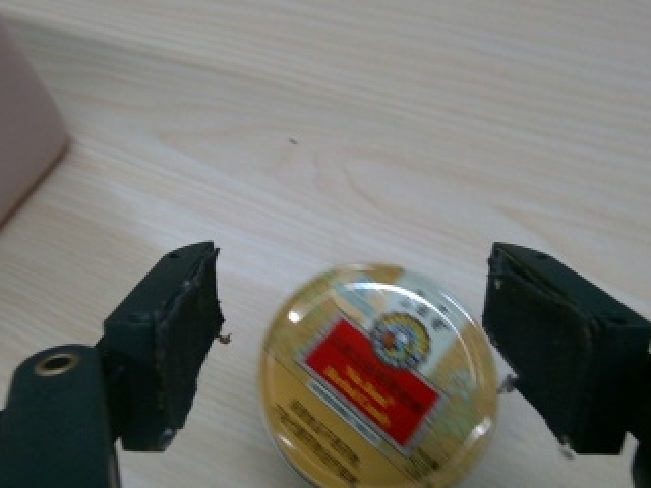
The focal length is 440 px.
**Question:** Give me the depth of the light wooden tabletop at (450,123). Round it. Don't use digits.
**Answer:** Twenty-one centimetres

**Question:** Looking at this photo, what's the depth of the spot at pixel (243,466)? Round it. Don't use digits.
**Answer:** Fourteen centimetres

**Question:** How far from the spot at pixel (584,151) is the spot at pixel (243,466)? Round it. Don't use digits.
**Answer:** Nineteen centimetres

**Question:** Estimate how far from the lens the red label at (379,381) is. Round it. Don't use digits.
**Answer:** Thirteen centimetres

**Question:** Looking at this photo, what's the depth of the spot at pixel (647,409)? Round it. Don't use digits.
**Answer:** Seven centimetres

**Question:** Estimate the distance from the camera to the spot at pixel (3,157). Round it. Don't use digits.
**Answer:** Seventeen centimetres

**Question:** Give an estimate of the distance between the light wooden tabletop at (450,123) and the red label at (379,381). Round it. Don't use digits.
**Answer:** Fourteen centimetres

